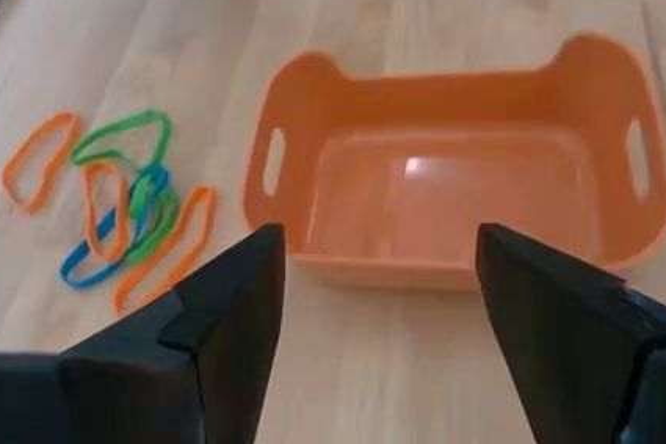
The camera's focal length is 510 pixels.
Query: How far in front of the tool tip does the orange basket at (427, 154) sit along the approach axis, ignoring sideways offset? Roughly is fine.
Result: 15 cm
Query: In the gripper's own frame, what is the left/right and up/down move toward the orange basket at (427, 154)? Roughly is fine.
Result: right: 4 cm / down: 3 cm
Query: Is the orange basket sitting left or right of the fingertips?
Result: right
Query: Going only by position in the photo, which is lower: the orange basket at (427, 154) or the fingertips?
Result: the fingertips
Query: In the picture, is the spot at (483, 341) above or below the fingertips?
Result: below
